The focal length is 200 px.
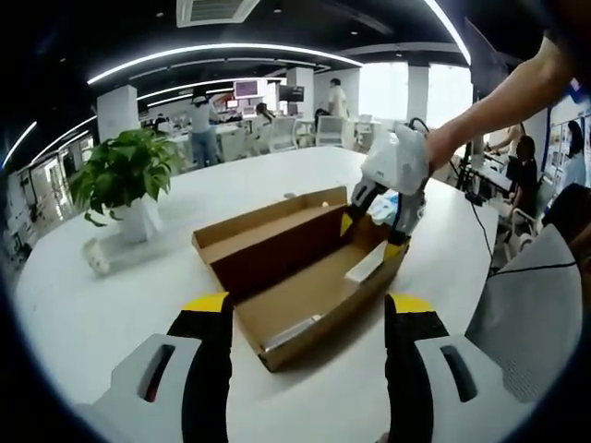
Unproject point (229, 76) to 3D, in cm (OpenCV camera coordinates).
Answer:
(-246.7, -458.4, 495.4)

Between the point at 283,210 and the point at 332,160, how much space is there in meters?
0.632

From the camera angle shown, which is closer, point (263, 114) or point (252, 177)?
point (252, 177)

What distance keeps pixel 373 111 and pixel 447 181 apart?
3710mm

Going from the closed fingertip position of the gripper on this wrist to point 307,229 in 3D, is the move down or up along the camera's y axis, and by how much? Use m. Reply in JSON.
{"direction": "up", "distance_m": 0.025}

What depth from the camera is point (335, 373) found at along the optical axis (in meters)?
0.192

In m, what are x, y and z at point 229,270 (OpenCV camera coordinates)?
(-0.111, 0.084, 0.270)

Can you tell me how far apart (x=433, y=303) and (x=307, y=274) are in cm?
24.4

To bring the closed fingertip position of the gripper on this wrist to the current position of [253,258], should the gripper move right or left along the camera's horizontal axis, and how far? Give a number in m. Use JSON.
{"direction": "left", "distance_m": 0.076}

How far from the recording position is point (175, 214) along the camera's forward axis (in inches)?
21.19

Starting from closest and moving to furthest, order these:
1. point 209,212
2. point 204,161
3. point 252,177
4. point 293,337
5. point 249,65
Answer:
point 293,337, point 209,212, point 252,177, point 204,161, point 249,65

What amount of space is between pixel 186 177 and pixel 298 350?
0.940 m

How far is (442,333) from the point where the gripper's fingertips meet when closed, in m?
0.092

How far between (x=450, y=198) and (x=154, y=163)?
40.04 inches

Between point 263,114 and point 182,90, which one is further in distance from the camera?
point 182,90

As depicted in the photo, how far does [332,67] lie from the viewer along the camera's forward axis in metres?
5.221

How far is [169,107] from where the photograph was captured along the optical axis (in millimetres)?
4488

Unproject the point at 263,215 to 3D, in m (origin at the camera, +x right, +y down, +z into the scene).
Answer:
(-0.095, 0.002, 0.455)

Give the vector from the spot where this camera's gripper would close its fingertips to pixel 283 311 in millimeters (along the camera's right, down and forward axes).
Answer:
(-30, 100, 155)

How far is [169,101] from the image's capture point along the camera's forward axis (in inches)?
173.10

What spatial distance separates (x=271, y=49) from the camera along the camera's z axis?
370.9cm

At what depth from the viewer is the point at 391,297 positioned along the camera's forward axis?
99 mm

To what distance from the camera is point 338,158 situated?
1055mm

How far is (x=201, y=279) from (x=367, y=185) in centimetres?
34.0

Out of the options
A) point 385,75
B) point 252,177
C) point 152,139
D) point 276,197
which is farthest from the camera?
point 385,75

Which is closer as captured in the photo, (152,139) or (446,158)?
(446,158)

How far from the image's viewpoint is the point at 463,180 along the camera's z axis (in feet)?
2.912
